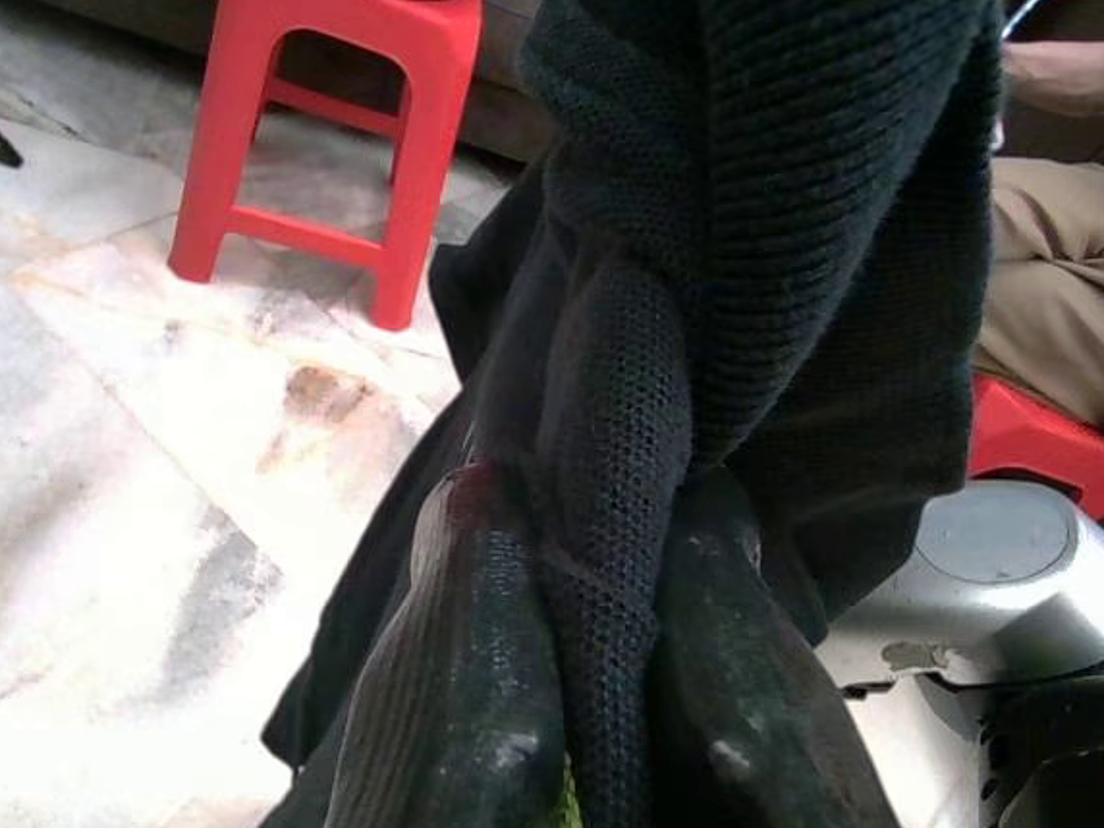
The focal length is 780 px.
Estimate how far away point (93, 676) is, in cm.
74.5
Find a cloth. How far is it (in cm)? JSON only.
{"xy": [1048, 340], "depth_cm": 84.8}
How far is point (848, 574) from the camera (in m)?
0.127
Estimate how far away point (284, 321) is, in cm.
106.7
